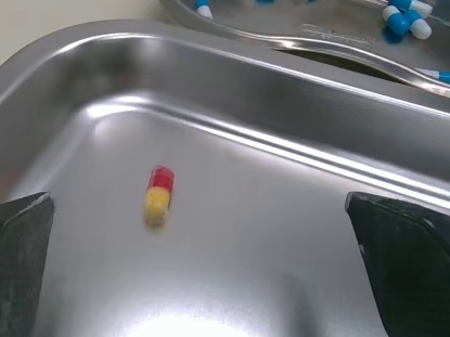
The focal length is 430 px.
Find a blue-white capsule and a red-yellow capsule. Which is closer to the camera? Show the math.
Blue-white capsule: at (401, 1), depth: about 22.4 cm
Red-yellow capsule: at (158, 196), depth: about 13.6 cm
Comparison: 13.6 < 22.4
Closer to the camera: red-yellow capsule
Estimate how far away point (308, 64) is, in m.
0.153
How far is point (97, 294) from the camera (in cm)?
11.9
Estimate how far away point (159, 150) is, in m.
0.155
